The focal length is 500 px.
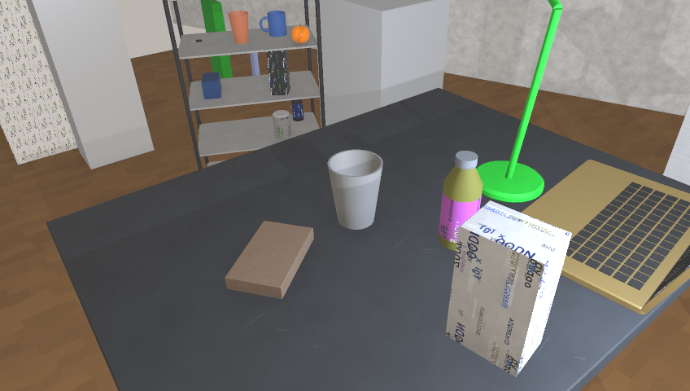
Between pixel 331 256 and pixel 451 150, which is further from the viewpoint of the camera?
pixel 451 150

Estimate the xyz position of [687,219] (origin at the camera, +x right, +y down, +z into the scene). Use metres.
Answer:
(0.529, 0.037, 0.777)

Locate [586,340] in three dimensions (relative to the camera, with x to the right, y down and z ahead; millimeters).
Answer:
(290, 174, 604)

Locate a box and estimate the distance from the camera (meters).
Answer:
(504, 284), 0.515 meters

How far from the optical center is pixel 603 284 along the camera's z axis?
0.664 metres

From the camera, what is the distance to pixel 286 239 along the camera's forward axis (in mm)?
745

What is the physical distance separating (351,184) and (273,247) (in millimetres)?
145

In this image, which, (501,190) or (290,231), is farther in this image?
(501,190)

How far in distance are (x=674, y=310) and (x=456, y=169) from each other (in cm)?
168.4

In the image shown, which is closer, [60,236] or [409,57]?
[60,236]

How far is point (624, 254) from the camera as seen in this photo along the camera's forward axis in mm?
712

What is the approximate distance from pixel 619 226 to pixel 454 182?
286 millimetres

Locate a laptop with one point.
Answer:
(620, 234)

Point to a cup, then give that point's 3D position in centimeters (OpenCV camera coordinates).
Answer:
(355, 189), at (1.6, -0.9, 74.3)

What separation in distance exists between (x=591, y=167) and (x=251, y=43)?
1481mm

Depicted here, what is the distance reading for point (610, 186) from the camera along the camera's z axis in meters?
0.862

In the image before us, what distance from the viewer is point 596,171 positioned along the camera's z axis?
90.4 centimetres

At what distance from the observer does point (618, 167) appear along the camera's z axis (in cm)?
93.7

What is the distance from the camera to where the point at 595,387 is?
1627 mm

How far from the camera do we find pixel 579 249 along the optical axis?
0.723 metres
